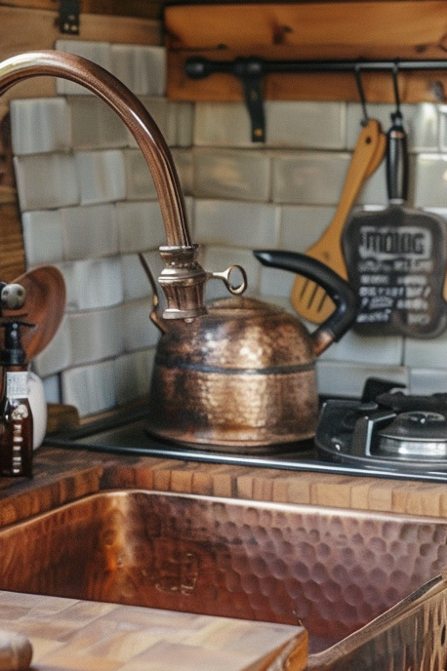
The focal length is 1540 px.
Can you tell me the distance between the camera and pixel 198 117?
9.77 feet

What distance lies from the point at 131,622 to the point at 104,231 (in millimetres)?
1360

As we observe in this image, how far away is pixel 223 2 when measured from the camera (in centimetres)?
289

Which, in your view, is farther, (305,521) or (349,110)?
(349,110)

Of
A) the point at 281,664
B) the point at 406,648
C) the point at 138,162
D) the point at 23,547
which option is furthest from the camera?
the point at 138,162

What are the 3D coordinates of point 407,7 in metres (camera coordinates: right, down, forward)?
(0.33, -0.59, 2.78)

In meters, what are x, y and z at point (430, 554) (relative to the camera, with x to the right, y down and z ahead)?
(0.27, 0.29, 2.05)

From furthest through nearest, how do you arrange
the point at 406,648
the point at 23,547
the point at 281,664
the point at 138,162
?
the point at 138,162 → the point at 23,547 → the point at 406,648 → the point at 281,664

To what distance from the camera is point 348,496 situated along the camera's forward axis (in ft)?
6.90

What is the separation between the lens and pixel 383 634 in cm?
153

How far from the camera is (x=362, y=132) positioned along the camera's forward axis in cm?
283

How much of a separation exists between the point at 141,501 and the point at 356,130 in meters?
0.98

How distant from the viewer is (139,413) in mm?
2651

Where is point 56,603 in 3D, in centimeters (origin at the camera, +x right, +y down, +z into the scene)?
(-16, 26, 147)

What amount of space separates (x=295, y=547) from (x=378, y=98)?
103 cm

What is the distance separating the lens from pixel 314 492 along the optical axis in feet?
6.94

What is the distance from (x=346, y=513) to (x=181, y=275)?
508 millimetres

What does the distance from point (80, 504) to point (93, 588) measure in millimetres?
125

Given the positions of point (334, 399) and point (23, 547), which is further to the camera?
point (334, 399)

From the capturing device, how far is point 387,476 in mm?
2152

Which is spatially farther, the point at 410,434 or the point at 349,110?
the point at 349,110

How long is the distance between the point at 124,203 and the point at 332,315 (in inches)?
17.1

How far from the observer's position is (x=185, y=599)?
217 centimetres
